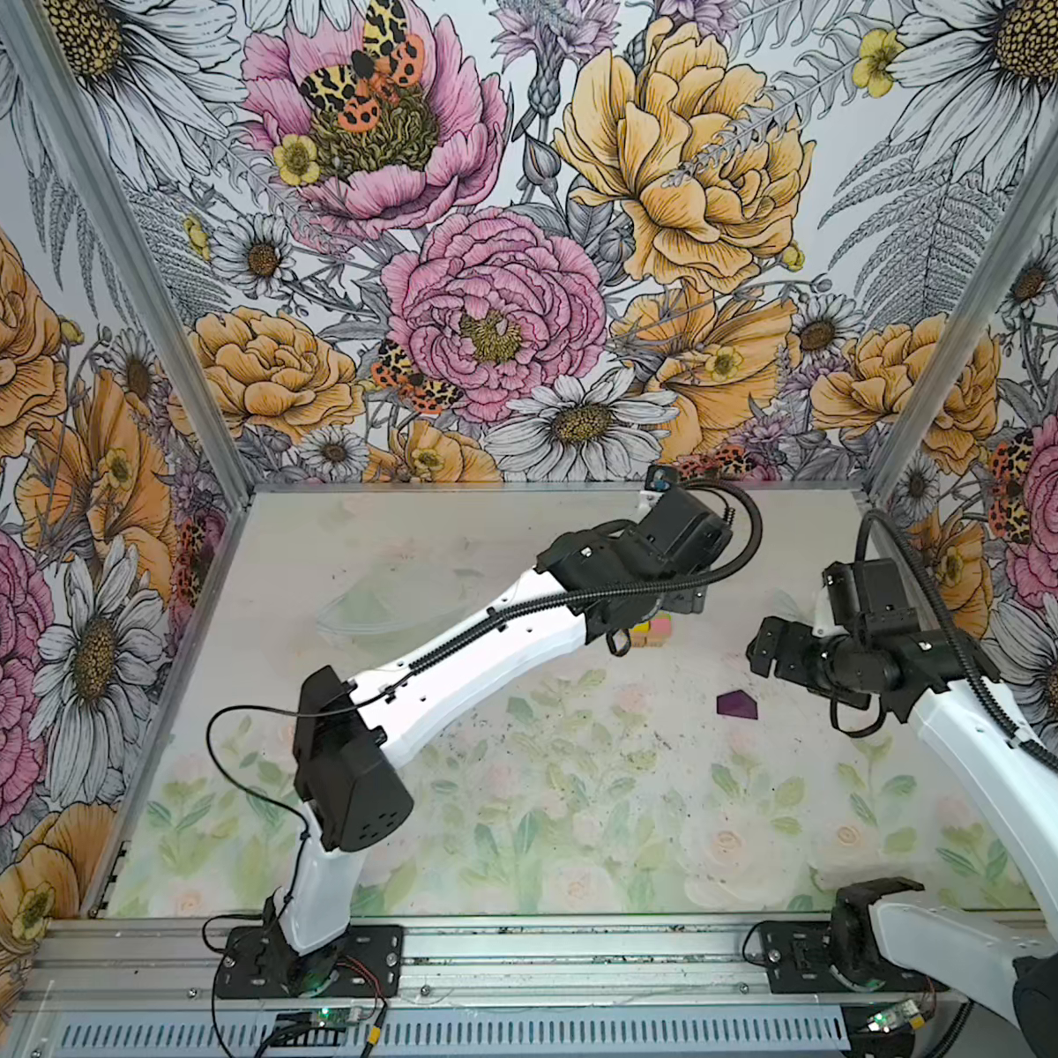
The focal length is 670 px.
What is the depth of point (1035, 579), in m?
0.897
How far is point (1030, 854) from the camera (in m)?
0.449
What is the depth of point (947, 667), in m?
0.533
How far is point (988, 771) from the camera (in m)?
0.480
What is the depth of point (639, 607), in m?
0.550
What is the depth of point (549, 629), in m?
0.508
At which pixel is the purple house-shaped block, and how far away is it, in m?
(733, 703), 0.962 m
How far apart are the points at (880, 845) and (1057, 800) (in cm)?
44.4
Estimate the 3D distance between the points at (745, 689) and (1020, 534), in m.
0.433
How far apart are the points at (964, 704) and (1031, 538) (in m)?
0.538
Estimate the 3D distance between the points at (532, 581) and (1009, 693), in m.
0.380
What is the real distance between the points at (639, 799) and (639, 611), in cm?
41.9
